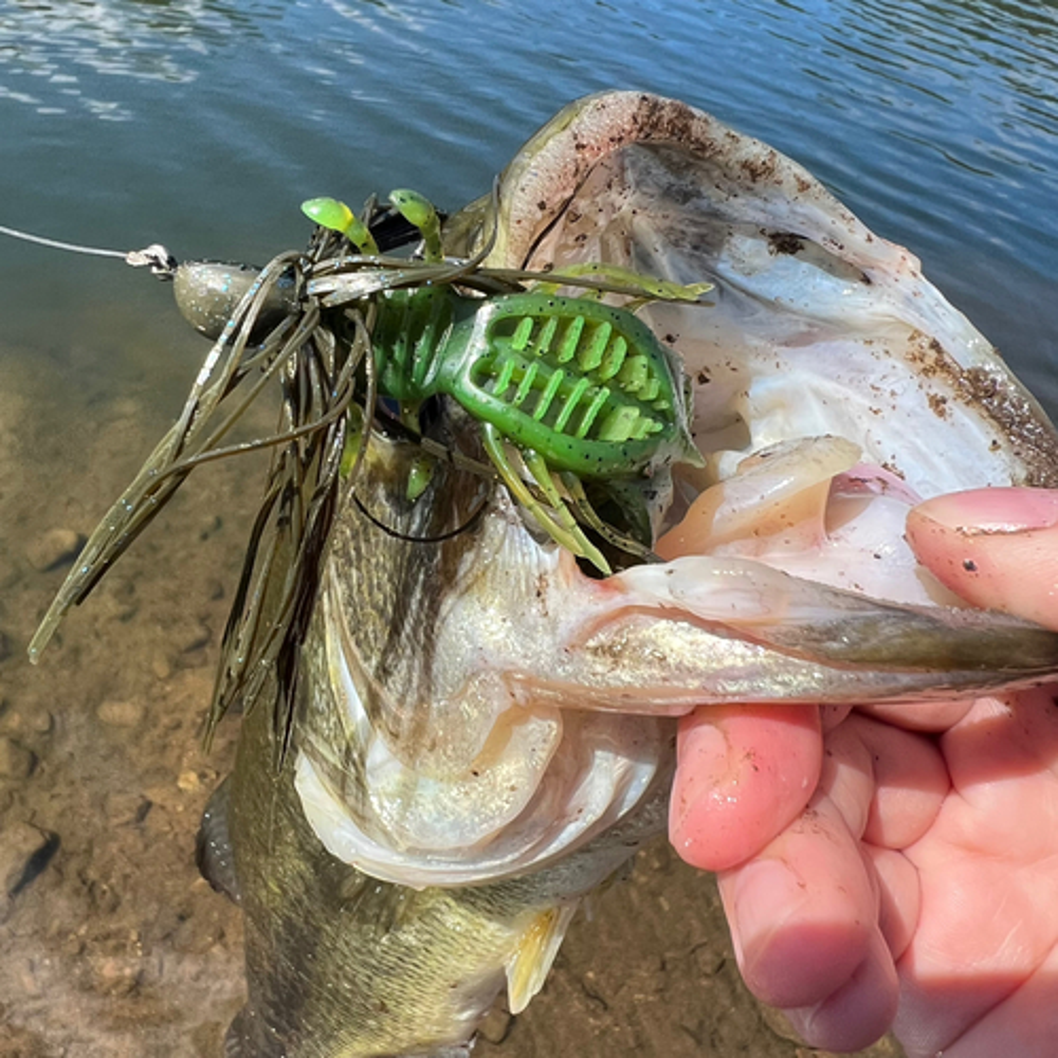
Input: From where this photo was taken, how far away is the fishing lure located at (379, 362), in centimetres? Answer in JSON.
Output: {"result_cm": 18.6}
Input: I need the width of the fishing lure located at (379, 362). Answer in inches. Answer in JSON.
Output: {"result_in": 2.3}
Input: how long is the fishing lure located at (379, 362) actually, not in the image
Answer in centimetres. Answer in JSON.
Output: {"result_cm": 9.5}
